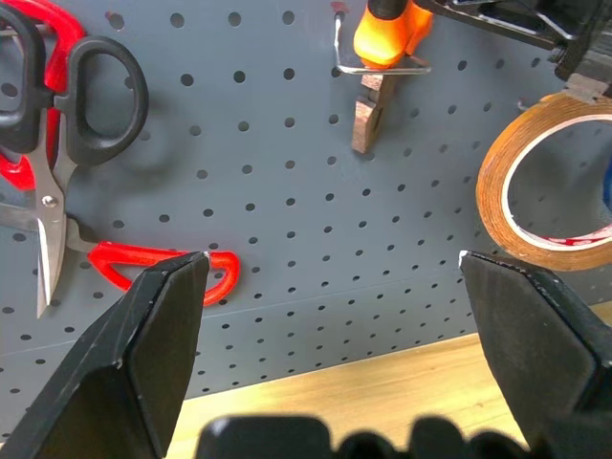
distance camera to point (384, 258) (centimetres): 28.5
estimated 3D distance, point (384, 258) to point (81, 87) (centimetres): 21.6
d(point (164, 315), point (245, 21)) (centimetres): 14.7
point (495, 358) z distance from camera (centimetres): 8.8
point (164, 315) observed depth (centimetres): 7.4
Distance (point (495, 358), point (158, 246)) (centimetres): 19.0
